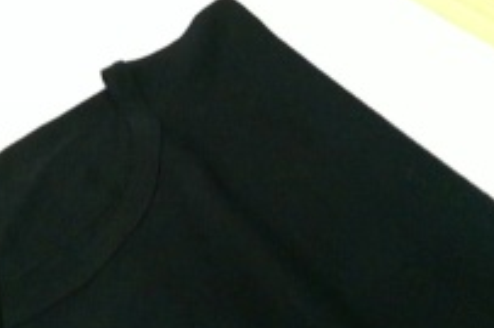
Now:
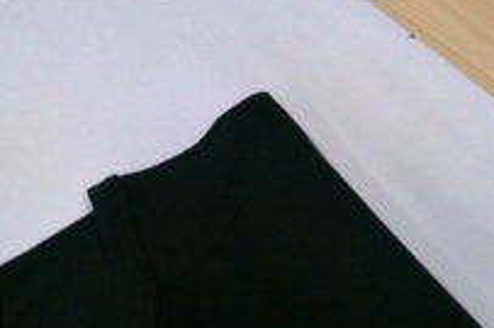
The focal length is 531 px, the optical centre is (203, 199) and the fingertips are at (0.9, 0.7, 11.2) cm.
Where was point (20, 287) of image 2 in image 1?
[57, 138]
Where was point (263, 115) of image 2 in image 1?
[231, 14]
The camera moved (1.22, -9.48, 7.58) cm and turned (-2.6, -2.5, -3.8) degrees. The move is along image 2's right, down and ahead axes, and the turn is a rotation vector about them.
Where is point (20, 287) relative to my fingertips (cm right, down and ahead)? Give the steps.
Same point in image 1: (57, 138)
Lens distortion: small
Corrected for the turn = (57, 138) rotated by (2.6, 2.5, 3.8) degrees = (86, 105)
Shift in y = 105 − 287 = -182 px
Pixels from centre = 105 − 199 = -94 px
Depth = (focal length × move down − pixels from centre × move ahead) ÷ shift = (531 × (-9.48) − (-94) × 7.58) ÷ (-182) = (-5033.88 − (-712.52)) ÷ (-182) = -4321.36 ÷ (-182) = 23.7 cm
Right of the camera = (x − centre x) × depth ÷ focal length = (20 − 203) × 23.7 ÷ 531 = -8.2 cm
Down from the camera = (y − centre y) × depth ÷ focal length = (287 − 199) × 23.7 ÷ 531 = 3.9 cm
From the fingertips = (right, down, depth) − fingertips = (-8.2, 3.9, 23.7) − (0.9, 0.7, 11.2) = (-9.1, 3.2, 12.5) cm
Between the fingers? no
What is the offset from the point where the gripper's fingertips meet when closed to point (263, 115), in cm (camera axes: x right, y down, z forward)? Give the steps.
Same point in image 1: (231, 14)
Lens distortion: small
Corrected for the turn = (231, 14) rotated by (2.6, 2.5, 3.8) degrees = (268, -11)
Shift in y = -11 − 115 = -126 px
Pixels from centre = -11 − 199 = -210 px
Depth = (focal length × move down − pixels from centre × move ahead) ÷ shift = (531 × (-9.48) − (-210) × 7.58) ÷ (-126) = (-5033.88 − (-1591.8)) ÷ (-126) = -3442.08 ÷ (-126) = 27.3 cm
Right of the camera = (x − centre x) × depth ÷ focal length = (263 − 203) × 27.3 ÷ 531 = 3.1 cm
Down from the camera = (y − centre y) × depth ÷ focal length = (115 − 199) × 27.3 ÷ 531 = -4.3 cm
From the fingertips = (right, down, depth) − fingertips = (3.1, -4.3, 27.3) − (0.9, 0.7, 11.2) = (2.2, -5.0, 16.1) cm
Between the fingers? no
